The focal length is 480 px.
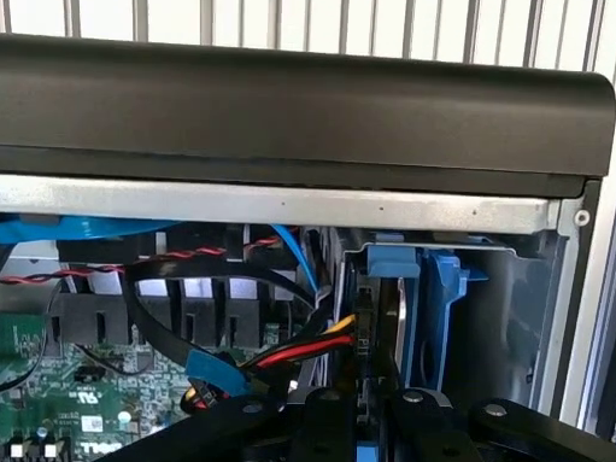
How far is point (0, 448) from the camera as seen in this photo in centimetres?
32.0

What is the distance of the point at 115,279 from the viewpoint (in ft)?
0.713

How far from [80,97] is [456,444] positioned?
0.124 metres

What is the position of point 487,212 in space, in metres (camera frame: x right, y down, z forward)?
(0.054, -0.005, 0.140)

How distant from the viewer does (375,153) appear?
13.4 centimetres

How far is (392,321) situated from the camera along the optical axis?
169mm

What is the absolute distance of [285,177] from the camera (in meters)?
0.136

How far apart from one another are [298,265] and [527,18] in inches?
8.72

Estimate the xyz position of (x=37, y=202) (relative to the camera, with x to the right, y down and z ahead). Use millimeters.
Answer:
(-76, -8, 136)

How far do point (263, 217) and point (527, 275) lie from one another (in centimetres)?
10.6

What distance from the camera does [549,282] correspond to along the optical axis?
154mm

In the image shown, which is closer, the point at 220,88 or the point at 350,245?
the point at 220,88

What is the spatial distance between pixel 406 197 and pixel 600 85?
0.216ft

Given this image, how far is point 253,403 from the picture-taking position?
0.103 metres

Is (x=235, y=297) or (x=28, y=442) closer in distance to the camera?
(x=235, y=297)

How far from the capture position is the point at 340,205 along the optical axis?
138mm
